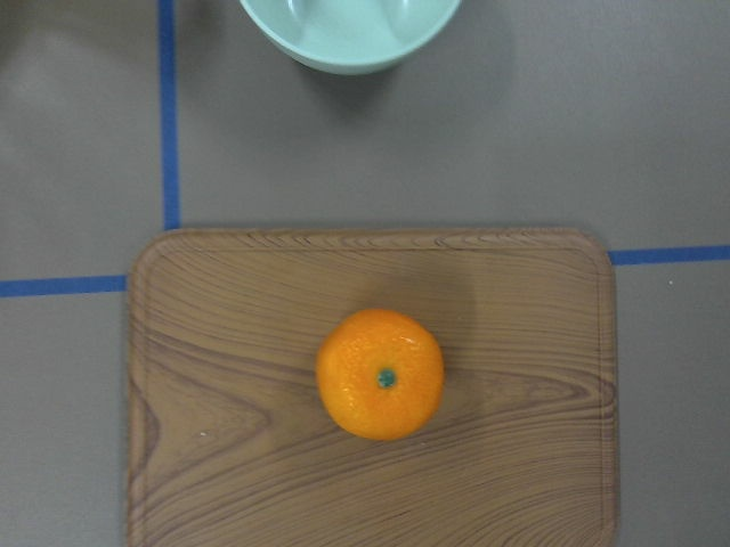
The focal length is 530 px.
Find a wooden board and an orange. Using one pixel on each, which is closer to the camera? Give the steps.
Wooden board: pixel (242, 460), depth ≈ 31.7 cm
Orange: pixel (379, 361), depth ≈ 27.4 cm
Comparison: 27.4 < 31.7
Closer: orange
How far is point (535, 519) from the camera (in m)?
0.325
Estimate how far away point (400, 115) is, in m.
0.345
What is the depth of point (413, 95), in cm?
34.6
